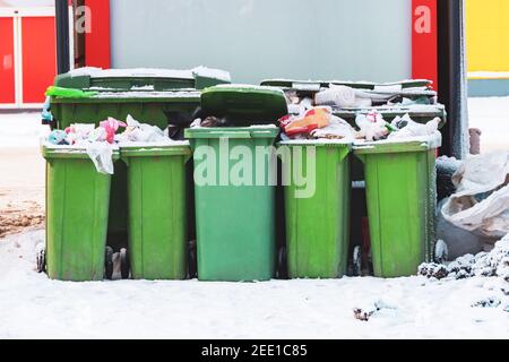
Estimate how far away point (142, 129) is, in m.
12.23
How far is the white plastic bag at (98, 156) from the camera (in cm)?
1165.6
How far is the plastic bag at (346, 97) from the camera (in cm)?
1330.5
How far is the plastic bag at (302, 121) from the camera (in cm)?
1213.3
